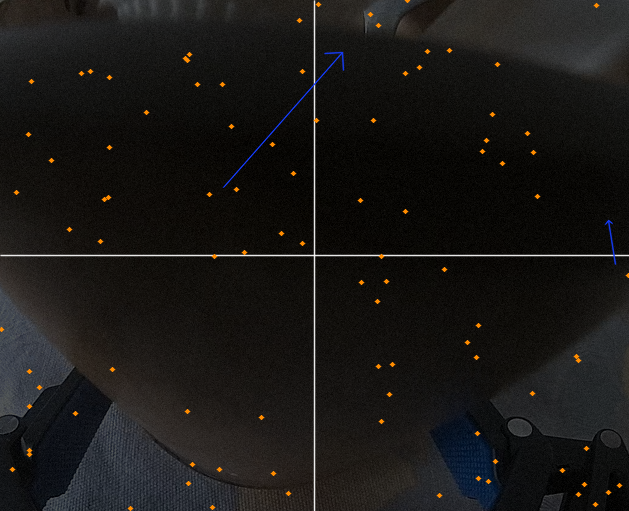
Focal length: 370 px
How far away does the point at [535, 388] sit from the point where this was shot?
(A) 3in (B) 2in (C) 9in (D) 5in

D

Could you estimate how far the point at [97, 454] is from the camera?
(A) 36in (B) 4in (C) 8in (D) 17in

B

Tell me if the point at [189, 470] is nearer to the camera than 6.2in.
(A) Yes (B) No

A

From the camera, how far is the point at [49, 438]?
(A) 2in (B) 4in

A

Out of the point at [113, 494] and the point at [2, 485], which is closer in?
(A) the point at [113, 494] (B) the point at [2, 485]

B

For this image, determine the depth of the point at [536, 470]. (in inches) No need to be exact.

2in.

